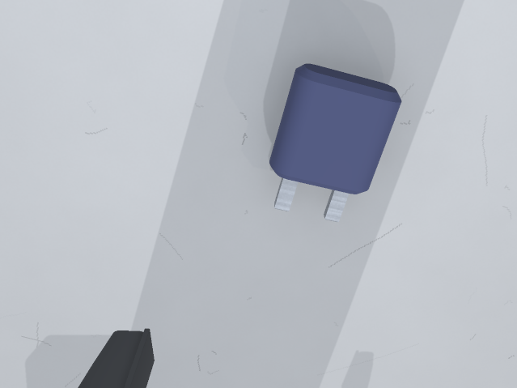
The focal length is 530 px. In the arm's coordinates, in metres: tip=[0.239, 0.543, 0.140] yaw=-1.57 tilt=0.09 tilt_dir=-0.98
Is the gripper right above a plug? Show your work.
Plug: pixel (332, 134)
Spot straight below the gripper: (319, 171)
Offset right in the picture: about 0.004 m
Offset up in the picture: about 0.015 m
Picture right, in the arm's axes = (cos(yaw), sin(yaw)) = (cos(-1.57), sin(-1.57)) = (0.001, -1.000)
Picture up, in the arm's axes = (-sin(yaw), cos(yaw)) = (1.000, 0.001)
Move = offset right * picture right + offset up * picture up = 0.004 * (0.001, -1.000) + 0.015 * (1.000, 0.001) = (0.015, -0.004) m
Target = tip + move = (0.239, 0.543) + (0.015, -0.004) = (0.254, 0.539) m
Distance to move = sqrt(0.015^2 + (-0.004)^2) = 0.016 m
Lined up (within 0.02 m)? 0.016 < 0.02, so yes
